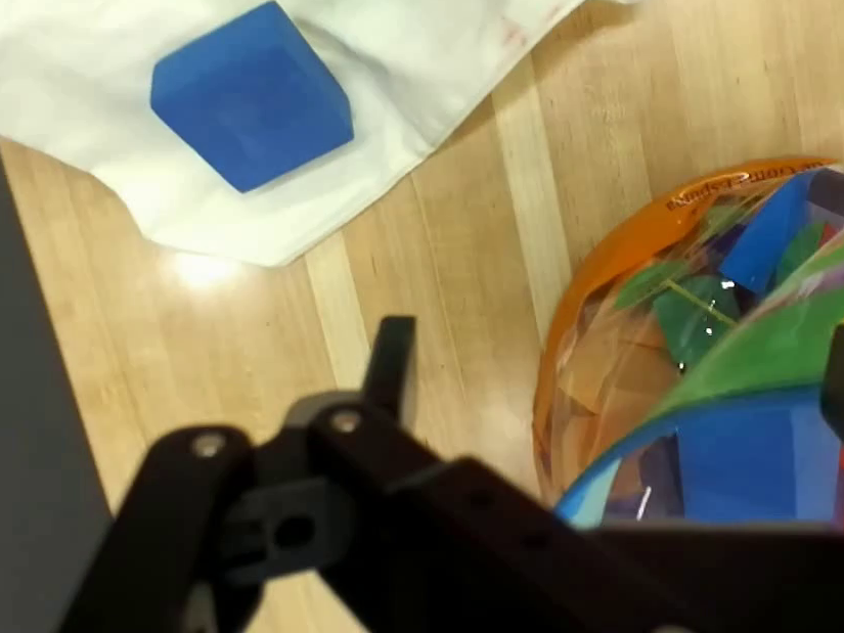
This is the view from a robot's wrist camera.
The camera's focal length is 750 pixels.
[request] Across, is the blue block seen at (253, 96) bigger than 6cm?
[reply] yes
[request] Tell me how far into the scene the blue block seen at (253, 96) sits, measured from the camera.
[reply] 38.2cm from the camera.
